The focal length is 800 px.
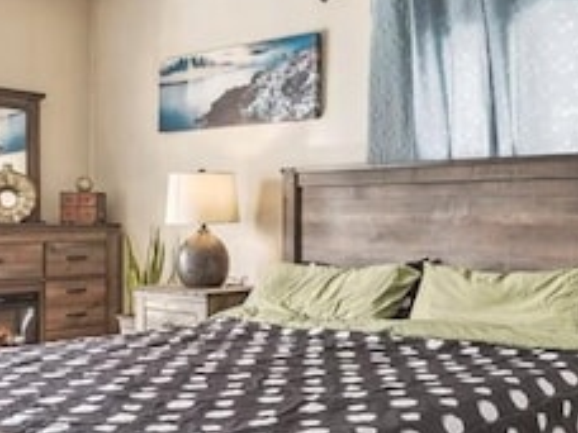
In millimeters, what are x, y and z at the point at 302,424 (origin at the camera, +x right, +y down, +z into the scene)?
(38, 447, 1753)

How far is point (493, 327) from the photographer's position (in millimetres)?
2742

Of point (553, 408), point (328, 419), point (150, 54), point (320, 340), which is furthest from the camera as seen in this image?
point (150, 54)

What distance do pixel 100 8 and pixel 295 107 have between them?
6.80 ft

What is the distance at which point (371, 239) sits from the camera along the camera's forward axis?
12.1 ft

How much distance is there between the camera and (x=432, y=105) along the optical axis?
3545 mm

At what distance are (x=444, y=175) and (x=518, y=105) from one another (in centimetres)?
44

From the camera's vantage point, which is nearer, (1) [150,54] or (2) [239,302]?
(2) [239,302]

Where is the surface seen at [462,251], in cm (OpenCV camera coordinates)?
(74, 15, 331)

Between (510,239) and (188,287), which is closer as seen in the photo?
(510,239)

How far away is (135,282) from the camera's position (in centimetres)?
523

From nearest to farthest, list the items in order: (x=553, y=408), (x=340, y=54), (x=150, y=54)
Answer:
(x=553, y=408)
(x=340, y=54)
(x=150, y=54)

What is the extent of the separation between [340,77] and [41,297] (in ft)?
7.53

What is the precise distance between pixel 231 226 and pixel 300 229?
2.45 feet

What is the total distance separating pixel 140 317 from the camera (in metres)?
4.38

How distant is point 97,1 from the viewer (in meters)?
5.72

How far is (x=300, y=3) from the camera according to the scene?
4.29 meters

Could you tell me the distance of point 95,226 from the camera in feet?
17.5

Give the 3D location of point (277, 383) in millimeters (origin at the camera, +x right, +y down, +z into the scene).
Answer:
(-20, 451, 2210)

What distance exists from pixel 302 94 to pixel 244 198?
71 cm

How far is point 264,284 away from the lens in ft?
12.4

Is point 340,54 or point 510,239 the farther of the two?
point 340,54

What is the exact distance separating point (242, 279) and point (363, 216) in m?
1.06
